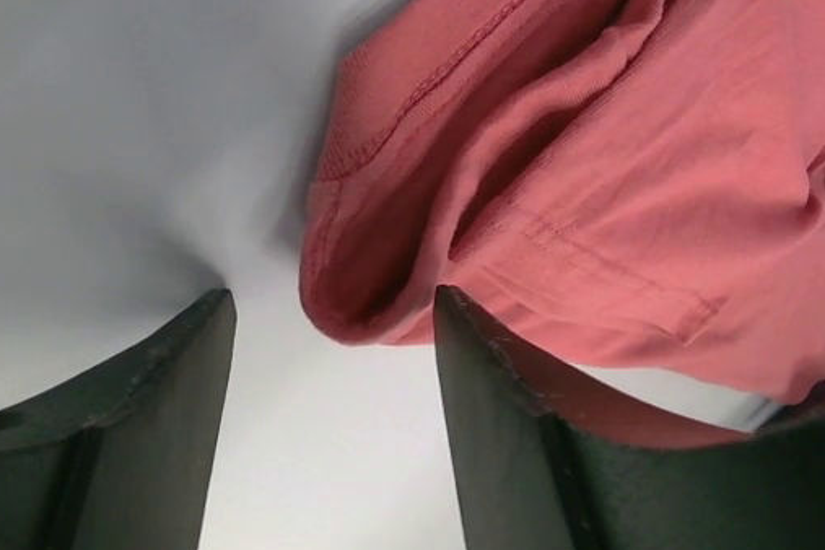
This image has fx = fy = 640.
the cloth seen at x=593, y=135 sideways correction (centimeters; positive means right):
6.5
fingertip approach offset of the cloth (centimeters):
3.2
